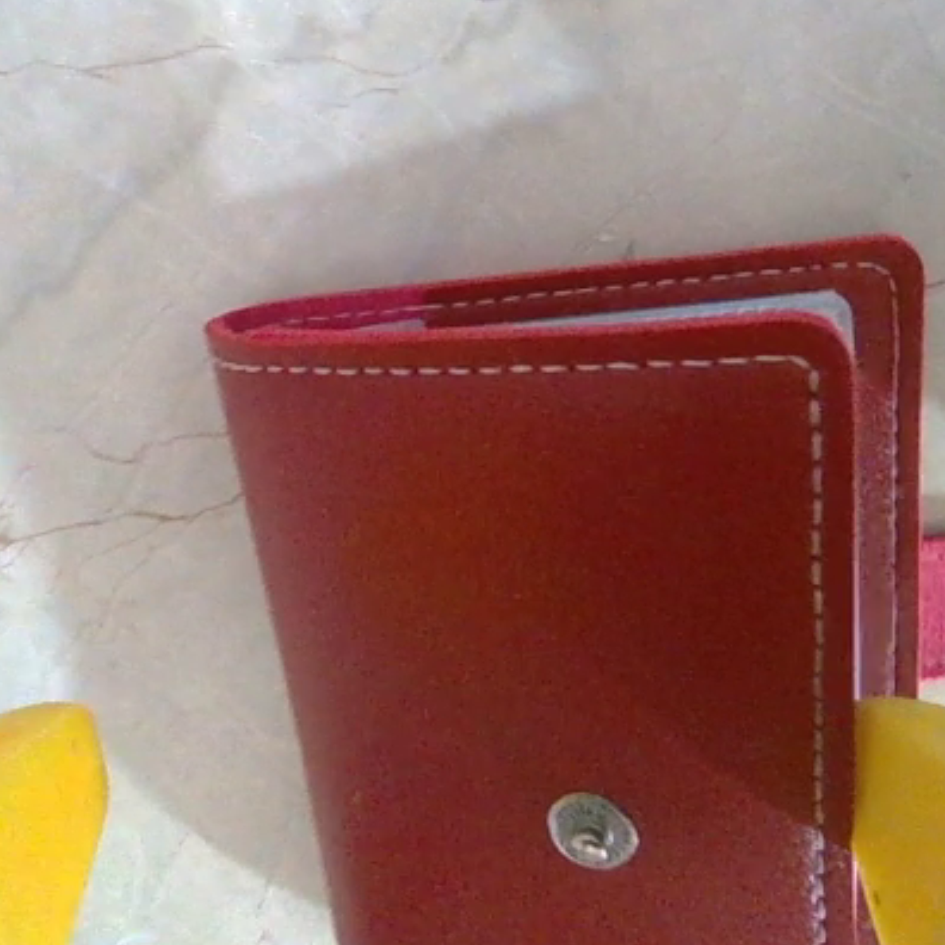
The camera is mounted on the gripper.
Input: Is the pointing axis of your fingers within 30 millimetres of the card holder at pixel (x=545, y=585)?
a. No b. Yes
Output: b
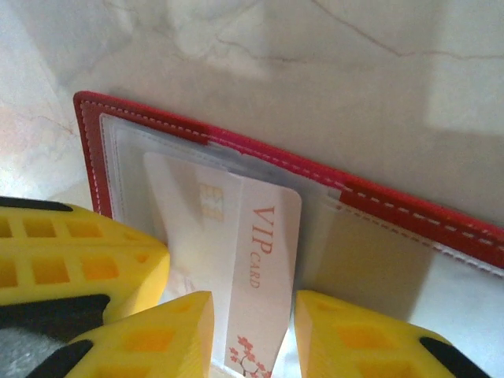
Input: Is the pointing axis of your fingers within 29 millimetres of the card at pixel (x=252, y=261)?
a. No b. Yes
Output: b
